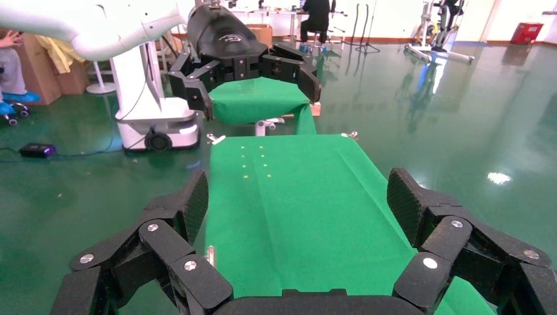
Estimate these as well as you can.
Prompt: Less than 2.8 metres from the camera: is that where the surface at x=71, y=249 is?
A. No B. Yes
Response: B. Yes

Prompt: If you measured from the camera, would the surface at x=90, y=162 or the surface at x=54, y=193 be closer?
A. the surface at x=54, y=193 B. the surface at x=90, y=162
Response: A. the surface at x=54, y=193

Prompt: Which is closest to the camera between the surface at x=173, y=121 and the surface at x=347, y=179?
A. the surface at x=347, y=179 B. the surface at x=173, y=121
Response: A. the surface at x=347, y=179

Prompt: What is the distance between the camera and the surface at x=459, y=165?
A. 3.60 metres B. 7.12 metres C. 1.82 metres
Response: C. 1.82 metres

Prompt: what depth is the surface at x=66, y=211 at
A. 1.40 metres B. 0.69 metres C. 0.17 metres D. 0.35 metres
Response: A. 1.40 metres

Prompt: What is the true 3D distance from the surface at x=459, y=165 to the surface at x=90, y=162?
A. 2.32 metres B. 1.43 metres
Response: A. 2.32 metres

